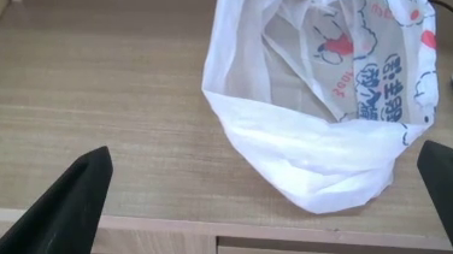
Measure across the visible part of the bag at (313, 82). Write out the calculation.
Actual size ≈ 22.3 cm
Endpoints: (203, 82), (437, 82)
Apparent size = 437 − 203 = 234 px
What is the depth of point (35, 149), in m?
0.42
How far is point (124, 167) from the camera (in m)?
0.41
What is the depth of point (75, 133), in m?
0.43
